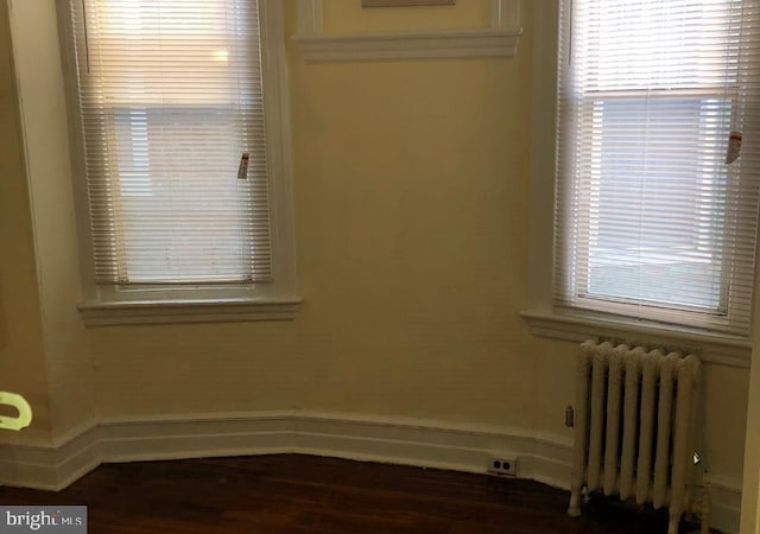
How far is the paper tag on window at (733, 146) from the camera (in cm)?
241.8
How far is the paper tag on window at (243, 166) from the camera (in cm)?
303.1
